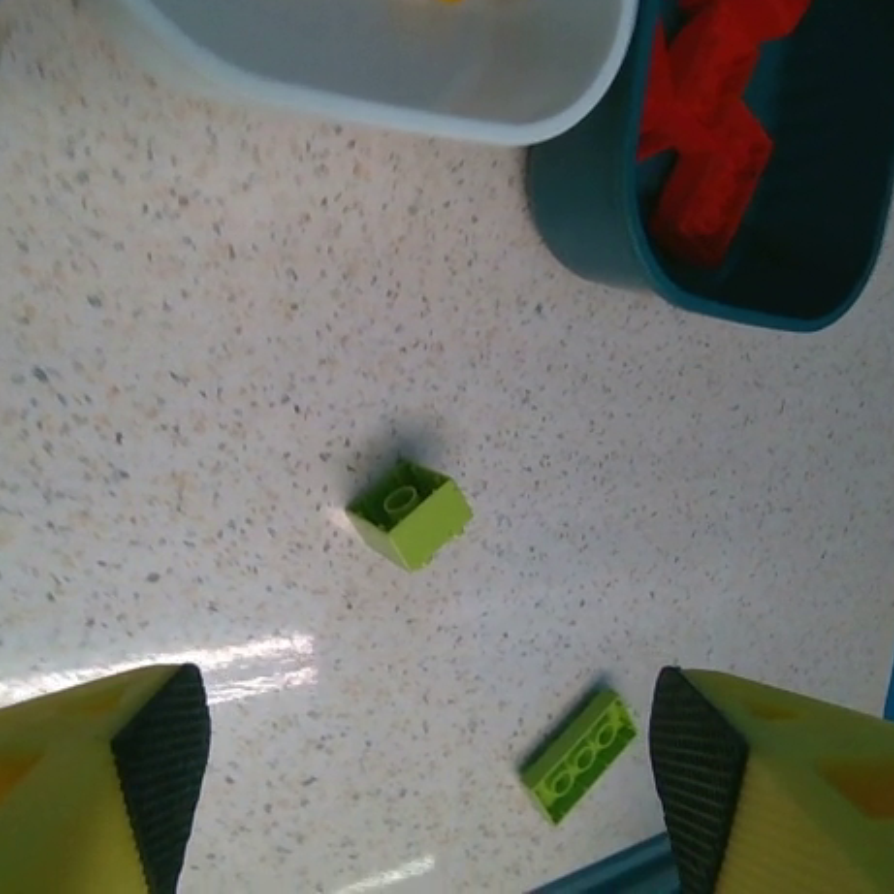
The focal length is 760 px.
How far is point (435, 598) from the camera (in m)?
0.312
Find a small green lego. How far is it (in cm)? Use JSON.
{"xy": [410, 512], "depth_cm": 26.0}
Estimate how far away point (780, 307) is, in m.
0.318
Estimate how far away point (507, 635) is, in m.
0.338
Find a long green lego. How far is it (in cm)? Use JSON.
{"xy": [578, 755], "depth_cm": 36.0}
